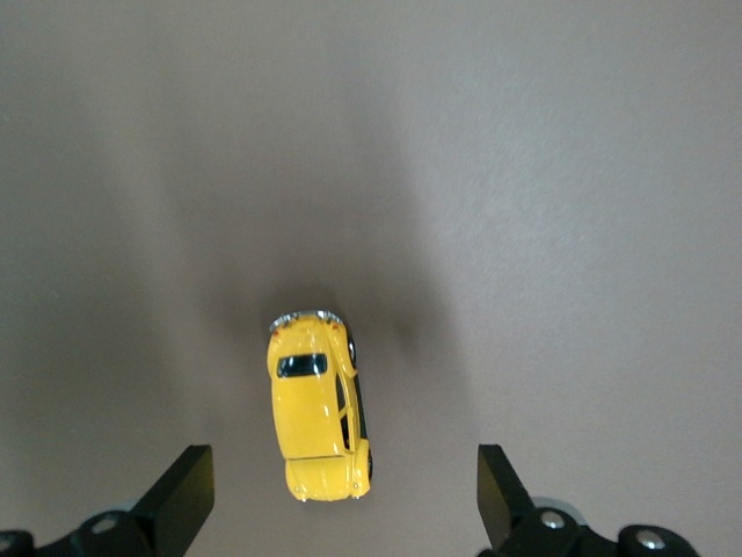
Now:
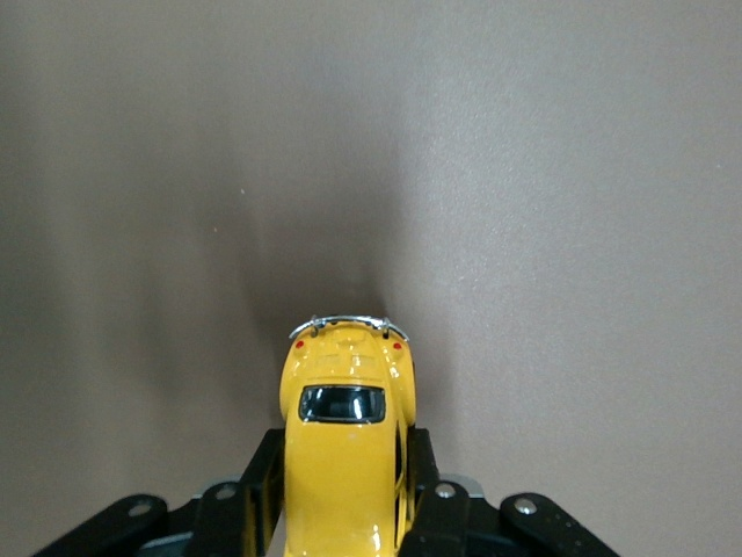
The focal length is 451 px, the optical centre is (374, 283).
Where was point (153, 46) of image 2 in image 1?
[237, 308]
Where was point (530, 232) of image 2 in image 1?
[506, 394]
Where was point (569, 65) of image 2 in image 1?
[515, 282]
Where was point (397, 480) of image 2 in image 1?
moved
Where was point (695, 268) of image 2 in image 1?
[633, 405]
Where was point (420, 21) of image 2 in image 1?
[407, 269]
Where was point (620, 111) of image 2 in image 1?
[557, 307]
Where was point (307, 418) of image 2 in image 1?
moved
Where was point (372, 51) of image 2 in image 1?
[378, 292]
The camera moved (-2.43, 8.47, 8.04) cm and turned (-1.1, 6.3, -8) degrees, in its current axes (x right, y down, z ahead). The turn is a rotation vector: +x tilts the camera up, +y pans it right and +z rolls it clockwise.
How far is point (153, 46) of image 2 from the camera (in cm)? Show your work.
Same point in image 1: (237, 308)
Lens distortion: small
With the camera's turn undone = (237, 308) rotated by (1.1, -6.3, 8) degrees = (179, 277)
Disparity in y = 277 - 46 = 231 px
Pixels from centre = 277 - 283 = -6 px
Depth = (focal length * move down - pixels from centre * move ahead) / disparity = (451 * 8.47 - (-6) * 8.04) / 231 = (3819.97 - (-48.24)) / 231 = 3868.21 / 231 = 16.7 cm
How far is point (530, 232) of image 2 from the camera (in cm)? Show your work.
Same point in image 1: (506, 394)
Lens distortion: small
With the camera's turn undone = (506, 394) rotated by (1.1, -6.3, 8) degrees = (438, 396)
Disparity in y = 396 - 232 = 164 px
Pixels from centre = 396 - 283 = 113 px
Depth = (focal length * move down - pixels from centre * move ahead) / disparity = (451 * 8.47 - 113 * 8.04) / 164 = (3819.97 - 908.52) / 164 = 2911.45 / 164 = 17.8 cm
